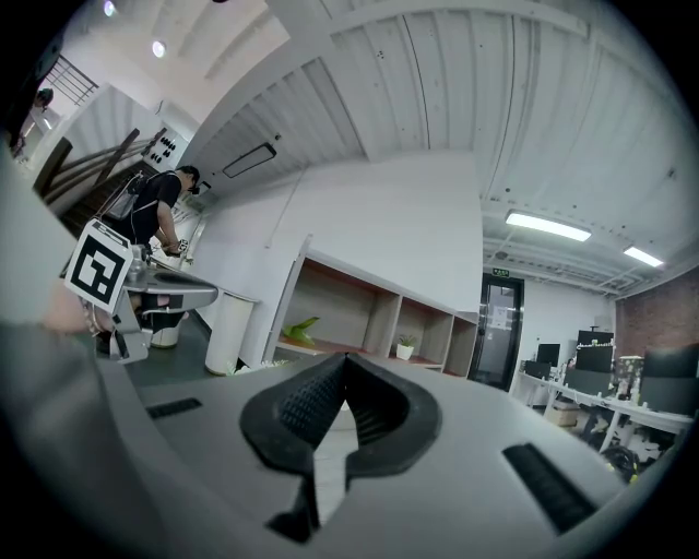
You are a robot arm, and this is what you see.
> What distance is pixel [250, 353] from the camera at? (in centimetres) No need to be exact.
131
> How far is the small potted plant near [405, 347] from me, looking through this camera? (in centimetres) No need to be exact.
53
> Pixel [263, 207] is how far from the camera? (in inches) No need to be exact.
79
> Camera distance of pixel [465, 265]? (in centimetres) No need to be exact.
90
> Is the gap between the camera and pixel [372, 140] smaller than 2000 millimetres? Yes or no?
Yes
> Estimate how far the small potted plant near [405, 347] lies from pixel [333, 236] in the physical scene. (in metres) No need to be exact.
1.06
